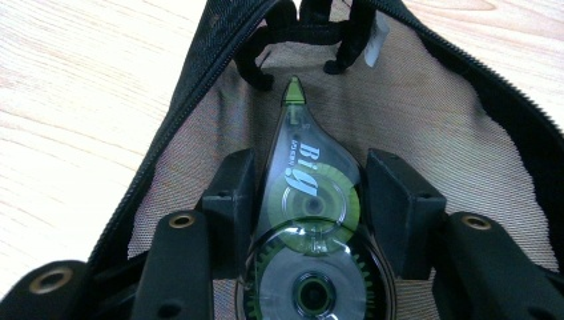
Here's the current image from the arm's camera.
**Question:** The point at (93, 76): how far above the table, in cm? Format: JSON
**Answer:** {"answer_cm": 0.0}

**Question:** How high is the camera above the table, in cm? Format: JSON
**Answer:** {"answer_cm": 14.0}

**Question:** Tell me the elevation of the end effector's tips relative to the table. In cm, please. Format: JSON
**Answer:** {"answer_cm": 3.1}

